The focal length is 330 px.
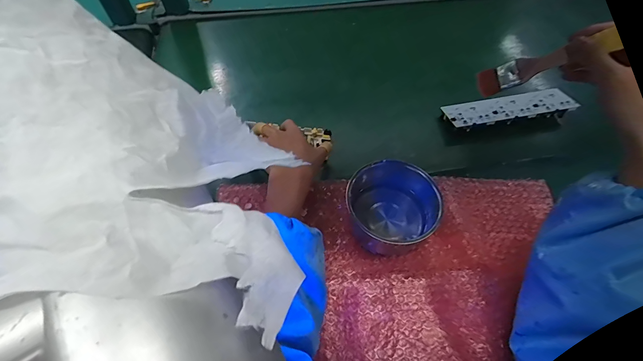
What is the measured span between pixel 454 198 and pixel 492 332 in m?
0.178

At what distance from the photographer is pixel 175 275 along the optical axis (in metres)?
0.153

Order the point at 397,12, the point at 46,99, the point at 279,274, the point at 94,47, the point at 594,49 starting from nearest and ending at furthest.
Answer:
the point at 279,274 < the point at 46,99 < the point at 94,47 < the point at 594,49 < the point at 397,12

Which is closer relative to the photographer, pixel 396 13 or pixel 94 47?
pixel 94 47

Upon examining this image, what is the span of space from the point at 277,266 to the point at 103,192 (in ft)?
0.297

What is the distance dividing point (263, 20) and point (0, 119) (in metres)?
0.703

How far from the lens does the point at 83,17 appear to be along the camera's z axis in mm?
230

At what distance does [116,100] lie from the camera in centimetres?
19.9

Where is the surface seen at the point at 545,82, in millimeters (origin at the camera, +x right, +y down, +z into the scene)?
(397, -174, 576)

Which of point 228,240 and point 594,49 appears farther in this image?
point 594,49

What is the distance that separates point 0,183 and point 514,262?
511mm

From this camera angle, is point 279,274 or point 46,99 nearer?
point 279,274

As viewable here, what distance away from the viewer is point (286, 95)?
0.703m

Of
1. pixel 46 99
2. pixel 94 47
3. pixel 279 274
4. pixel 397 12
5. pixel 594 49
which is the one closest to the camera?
pixel 279 274

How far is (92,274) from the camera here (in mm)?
141

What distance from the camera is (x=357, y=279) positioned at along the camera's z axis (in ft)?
1.393

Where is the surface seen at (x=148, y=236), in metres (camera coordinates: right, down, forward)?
(-0.084, 0.027, 0.158)

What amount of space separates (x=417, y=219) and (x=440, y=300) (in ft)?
0.377

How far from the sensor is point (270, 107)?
0.721 m

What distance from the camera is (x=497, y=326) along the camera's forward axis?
390 mm

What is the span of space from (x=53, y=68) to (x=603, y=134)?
2.369 ft

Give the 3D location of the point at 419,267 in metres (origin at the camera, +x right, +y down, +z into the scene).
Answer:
(0.132, 0.117, 0.440)

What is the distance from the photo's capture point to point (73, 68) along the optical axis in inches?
7.66
